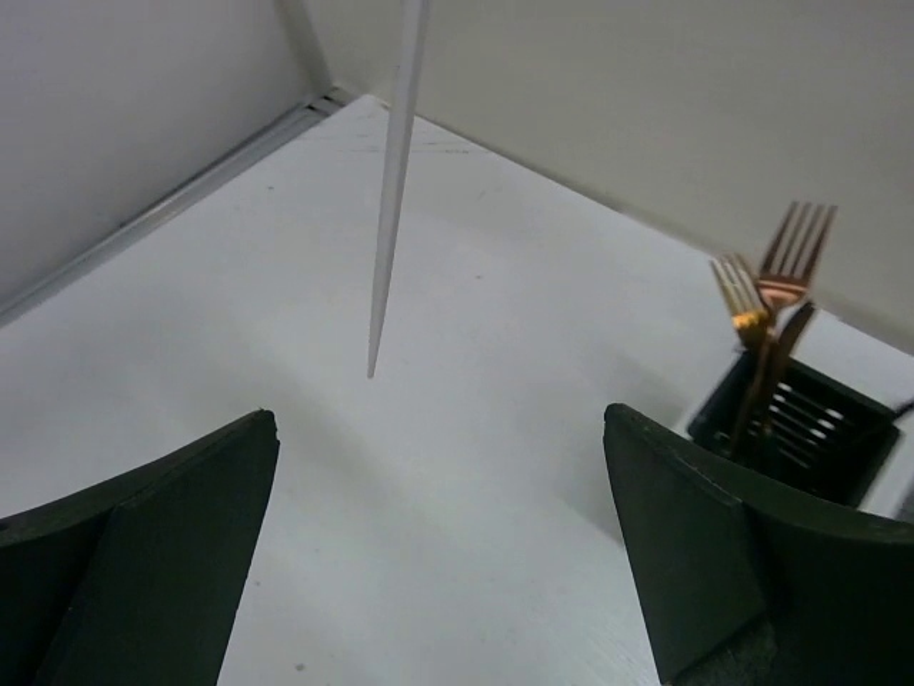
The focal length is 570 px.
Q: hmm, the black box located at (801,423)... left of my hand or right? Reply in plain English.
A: Compared with the jaws, the black box located at (801,423) is off to the right.
